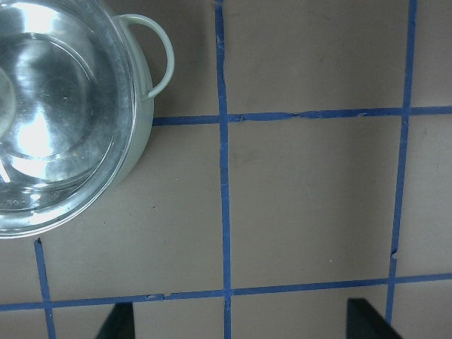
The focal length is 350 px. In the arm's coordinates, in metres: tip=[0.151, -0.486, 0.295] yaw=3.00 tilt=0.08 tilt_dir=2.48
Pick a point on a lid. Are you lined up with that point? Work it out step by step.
Lid: at (52, 101)
Going straight down, the gripper lands at: (206, 192)
Error right in the picture ≈ -0.165 m
Error up in the picture ≈ 0.113 m
Picture right, in the arm's axes = (cos(yaw), sin(yaw)) = (cos(3.00), sin(3.00)) = (-0.990, 0.141)
Picture up, in the arm's axes = (-sin(yaw), cos(yaw)) = (-0.141, -0.990)
Move = error right × picture right + error up × picture up = -0.165 × (-0.990, 0.141) + 0.113 × (-0.141, -0.990) = (0.147, -0.135) m
Target = tip + move = (0.151, -0.486) + (0.147, -0.135) = (0.298, -0.621) m
Distance to move = √(0.147² + (-0.135)²) = 0.200 m
Lined up (within 0.02 m)? 0.200 ≥ 0.02, so no
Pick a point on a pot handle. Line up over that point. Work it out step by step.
Pot handle: at (130, 19)
Going straight down, the gripper lands at: (206, 192)
Error right in the picture ≈ -0.068 m
Error up in the picture ≈ 0.176 m
Picture right, in the arm's axes = (cos(yaw), sin(yaw)) = (cos(3.00), sin(3.00)) = (-0.990, 0.141)
Picture up, in the arm's axes = (-sin(yaw), cos(yaw)) = (-0.141, -0.990)
Move = error right × picture right + error up × picture up = -0.068 × (-0.990, 0.141) + 0.176 × (-0.141, -0.990) = (0.043, -0.184) m
Target = tip + move = (0.151, -0.486) + (0.043, -0.184) = (0.194, -0.670) m
Distance to move = √(0.043² + (-0.184)²) = 0.189 m
Lined up before moving (within 0.02 m)? 0.189 ≥ 0.02, so no
